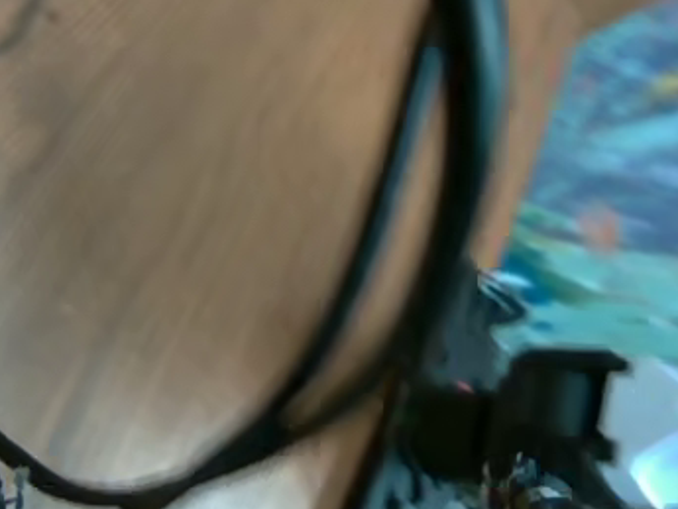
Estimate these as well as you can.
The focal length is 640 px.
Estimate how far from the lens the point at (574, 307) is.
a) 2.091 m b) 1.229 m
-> b) 1.229 m
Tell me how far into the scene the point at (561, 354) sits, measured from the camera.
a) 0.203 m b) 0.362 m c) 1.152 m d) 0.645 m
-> b) 0.362 m
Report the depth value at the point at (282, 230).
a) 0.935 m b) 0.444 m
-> b) 0.444 m
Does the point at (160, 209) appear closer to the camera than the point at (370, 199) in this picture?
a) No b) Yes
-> b) Yes
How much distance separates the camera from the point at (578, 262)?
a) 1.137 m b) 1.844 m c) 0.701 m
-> a) 1.137 m
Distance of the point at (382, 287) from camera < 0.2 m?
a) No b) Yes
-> a) No
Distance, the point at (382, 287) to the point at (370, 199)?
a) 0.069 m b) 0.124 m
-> a) 0.069 m
